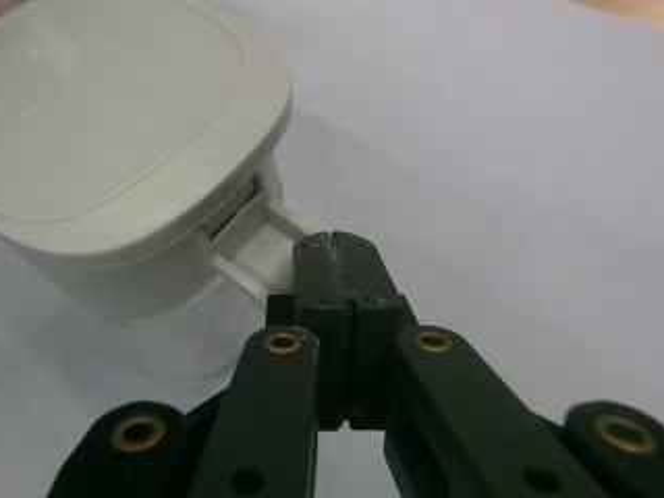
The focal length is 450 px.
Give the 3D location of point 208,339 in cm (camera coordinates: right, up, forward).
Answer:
(-5.1, -3.7, 18.2)

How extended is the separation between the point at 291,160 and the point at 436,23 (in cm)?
13.8

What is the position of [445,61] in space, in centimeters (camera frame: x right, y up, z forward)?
(6.5, 10.9, 26.6)

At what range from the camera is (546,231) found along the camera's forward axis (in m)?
0.206

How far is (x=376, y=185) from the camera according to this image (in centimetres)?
22.2

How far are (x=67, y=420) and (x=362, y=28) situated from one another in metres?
0.266

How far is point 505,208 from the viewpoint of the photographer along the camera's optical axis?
0.213 meters

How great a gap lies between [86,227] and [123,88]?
0.039m

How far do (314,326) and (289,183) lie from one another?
0.151m

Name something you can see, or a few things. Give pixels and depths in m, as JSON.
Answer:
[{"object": "lid", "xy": [94, 133], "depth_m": 0.096}]

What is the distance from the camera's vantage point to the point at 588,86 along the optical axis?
0.253 metres

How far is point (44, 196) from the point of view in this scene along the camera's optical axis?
0.287ft

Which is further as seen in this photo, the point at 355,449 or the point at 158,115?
the point at 355,449

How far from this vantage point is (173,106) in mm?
99

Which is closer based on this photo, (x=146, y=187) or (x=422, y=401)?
(x=422, y=401)

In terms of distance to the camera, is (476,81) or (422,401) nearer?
(422,401)

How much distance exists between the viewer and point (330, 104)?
9.87 inches

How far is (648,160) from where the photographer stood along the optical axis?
0.225 m
